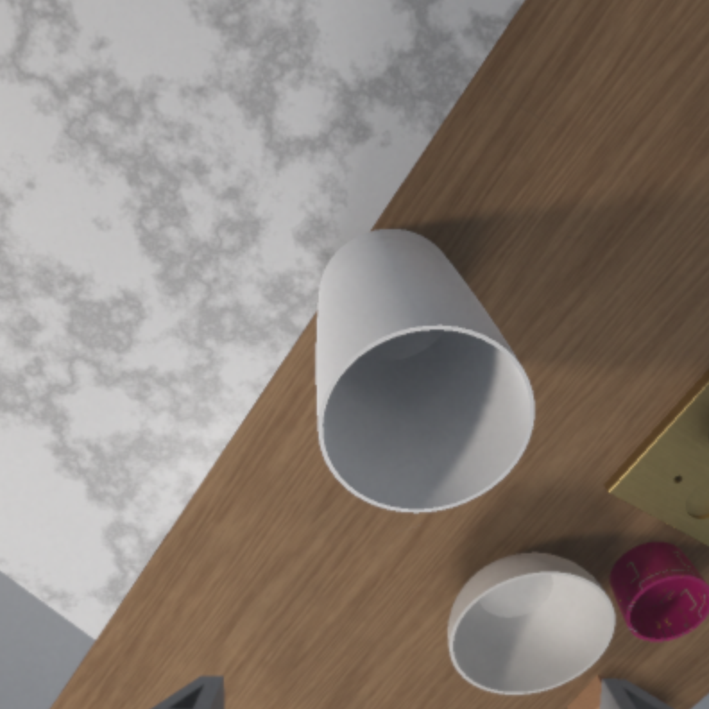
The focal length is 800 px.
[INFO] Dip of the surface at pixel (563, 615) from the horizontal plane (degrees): 45
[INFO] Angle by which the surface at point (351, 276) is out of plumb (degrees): 3
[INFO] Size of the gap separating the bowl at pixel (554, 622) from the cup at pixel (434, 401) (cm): 13.0
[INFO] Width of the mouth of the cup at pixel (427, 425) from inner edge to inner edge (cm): 7.8
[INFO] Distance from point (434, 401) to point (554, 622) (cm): 21.7
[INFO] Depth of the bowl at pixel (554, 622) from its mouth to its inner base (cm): 4.0
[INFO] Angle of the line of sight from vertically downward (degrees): 27
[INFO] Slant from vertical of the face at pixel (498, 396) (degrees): 2
